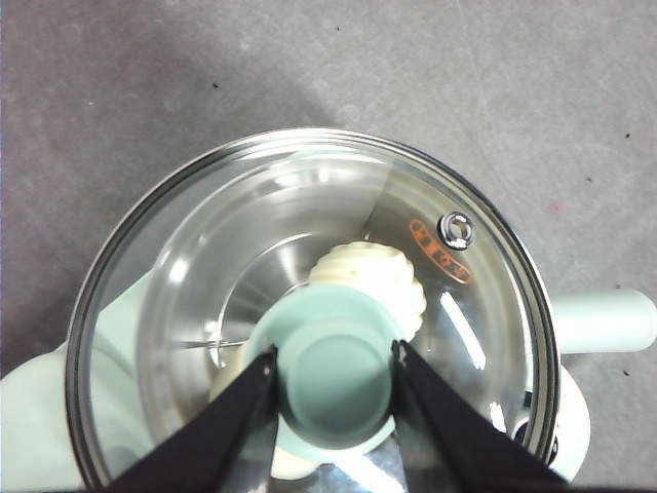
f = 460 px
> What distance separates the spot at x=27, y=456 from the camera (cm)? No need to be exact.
21 cm.
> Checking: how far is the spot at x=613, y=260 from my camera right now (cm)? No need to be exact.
I'd estimate 36 cm.
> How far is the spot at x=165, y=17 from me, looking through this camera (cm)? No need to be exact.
The depth is 35 cm.
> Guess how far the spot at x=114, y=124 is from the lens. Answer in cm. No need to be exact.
It's about 33 cm away.
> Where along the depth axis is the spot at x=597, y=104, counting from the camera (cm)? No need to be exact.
It's 38 cm away.
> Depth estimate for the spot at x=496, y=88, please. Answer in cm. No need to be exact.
Around 37 cm.
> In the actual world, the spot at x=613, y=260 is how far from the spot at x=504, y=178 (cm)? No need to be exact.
About 10 cm apart.
